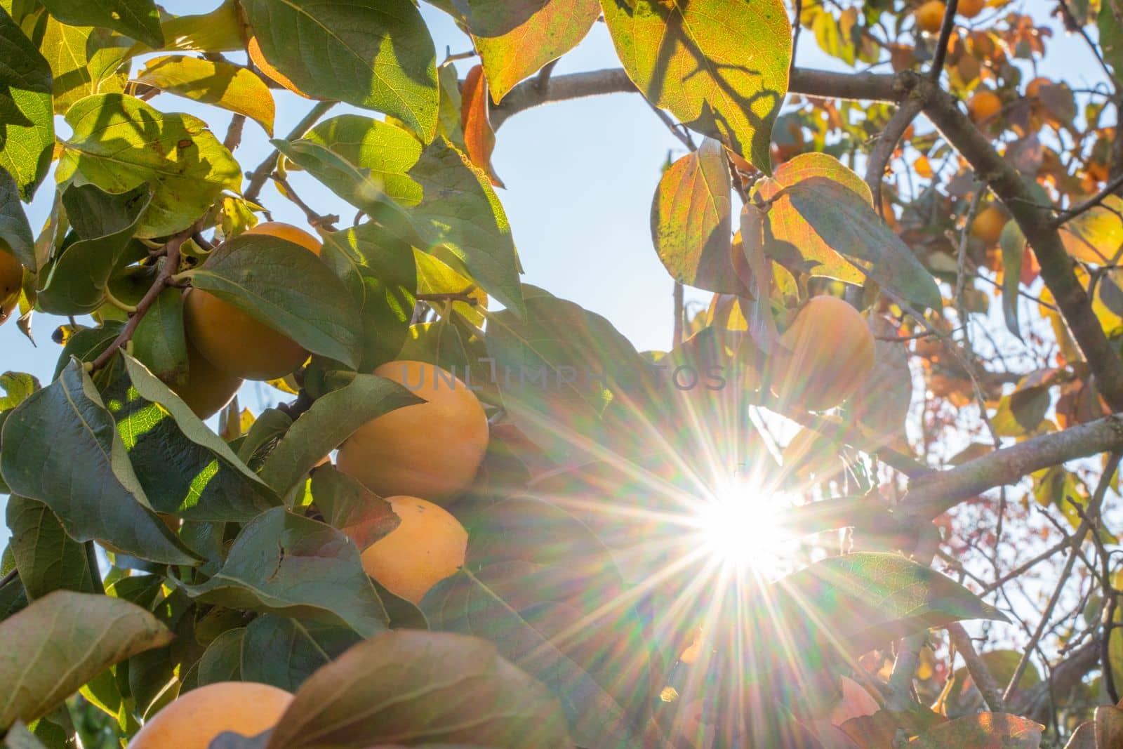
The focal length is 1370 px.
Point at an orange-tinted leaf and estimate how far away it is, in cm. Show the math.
Pixel: (696, 220)
Endpoints: (699, 288), (703, 142)
Span in pixels = sqrt((703 - 699)**2 + (288 - 142)**2) = 146 px
Real span ~ 8.3 cm
Distance from the camera = focal length * real span / span in pixels = 1370 * 8.3 / 146 = 77.9 cm
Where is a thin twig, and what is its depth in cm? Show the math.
Pixel: (147, 297)
Endpoints: (95, 370), (194, 226)
Span in pixels = sqrt((194 - 95)**2 + (370 - 226)**2) = 175 px
Real span ~ 8.0 cm
Distance from the camera = focal length * real span / span in pixels = 1370 * 8.0 / 175 = 62.6 cm
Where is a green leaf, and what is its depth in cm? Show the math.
Pixel: (864, 604)
Endpoints: (761, 613), (997, 608)
Span in pixels = sqrt((997 - 761)**2 + (613 - 608)**2) = 236 px
Real span ~ 9.9 cm
Distance from the camera = focal length * real span / span in pixels = 1370 * 9.9 / 236 = 57.5 cm
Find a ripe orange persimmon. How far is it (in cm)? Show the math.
Pixel: (241, 328)
Endpoints: (226, 372), (286, 224)
Span in pixels = sqrt((286 - 226)**2 + (372 - 224)**2) = 160 px
Real span ~ 7.4 cm
Distance from the camera = focal length * real span / span in pixels = 1370 * 7.4 / 160 = 63.4 cm
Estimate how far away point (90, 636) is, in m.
0.424
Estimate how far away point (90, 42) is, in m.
0.646
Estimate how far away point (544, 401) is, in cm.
64.6
